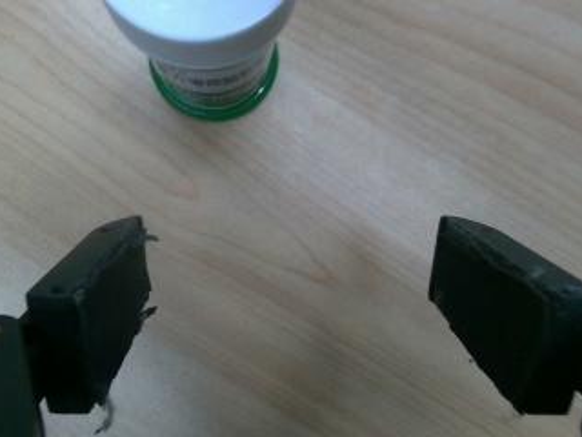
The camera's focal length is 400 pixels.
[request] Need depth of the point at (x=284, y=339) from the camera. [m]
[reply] around 0.120 m
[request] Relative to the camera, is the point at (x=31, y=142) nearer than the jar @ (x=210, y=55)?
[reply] nope
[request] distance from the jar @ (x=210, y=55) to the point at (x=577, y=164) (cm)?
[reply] around 12.3 cm
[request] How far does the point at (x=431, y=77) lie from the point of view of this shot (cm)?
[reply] around 12.8 cm
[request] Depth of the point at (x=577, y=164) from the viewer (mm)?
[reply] around 133 mm
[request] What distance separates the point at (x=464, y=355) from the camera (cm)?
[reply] around 12.7 cm
